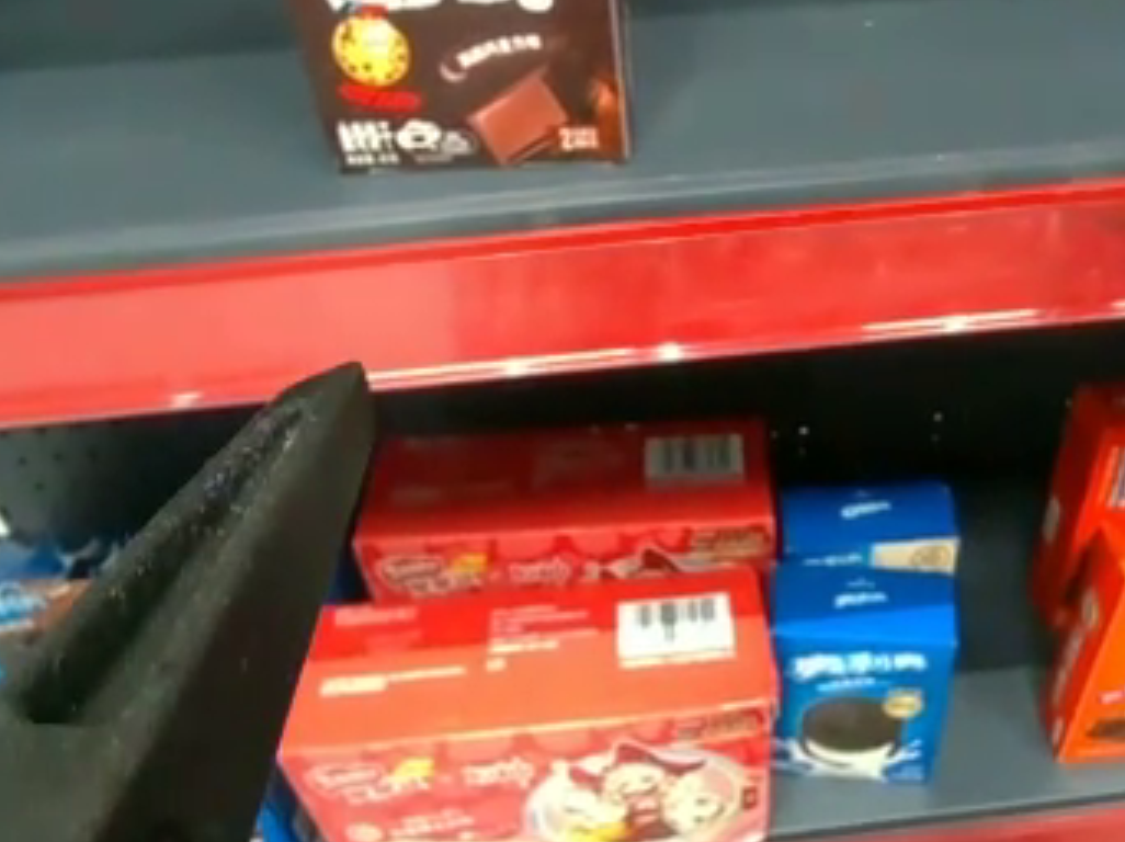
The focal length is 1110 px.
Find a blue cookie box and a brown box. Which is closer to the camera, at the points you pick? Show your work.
Blue cookie box: at (860, 675), depth ≈ 57.5 cm
Brown box: at (458, 1), depth ≈ 29.0 cm
Compare the depths: 29.0 < 57.5
Closer: brown box
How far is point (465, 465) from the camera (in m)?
0.629
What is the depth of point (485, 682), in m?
0.524
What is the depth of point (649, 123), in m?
0.344
